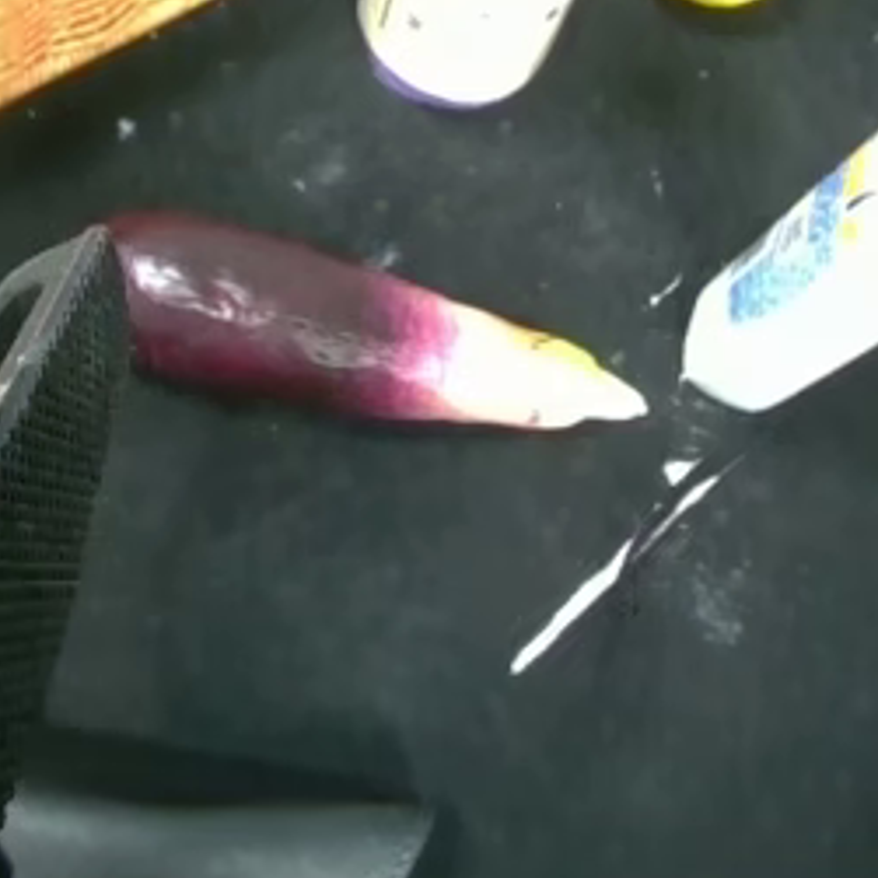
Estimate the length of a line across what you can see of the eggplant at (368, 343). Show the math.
True size ≈ 3.9 cm
Edges: (350, 410), (387, 275)
Size in pixels = √((387 − 350)² + (410 − 275)²) = 140 px
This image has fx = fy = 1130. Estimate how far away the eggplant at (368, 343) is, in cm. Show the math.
Depth = focal length × true size / size in pixels = 1130 × 3.9 / 140 = 31.5 cm
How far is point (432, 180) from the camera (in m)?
0.37
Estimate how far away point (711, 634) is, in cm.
33.4
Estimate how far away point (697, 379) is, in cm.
36.6
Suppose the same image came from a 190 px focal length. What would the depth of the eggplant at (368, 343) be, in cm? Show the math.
Depth = focal length × true size / size in pixels = 190 × 3.9 / 140 = 5.3 cm
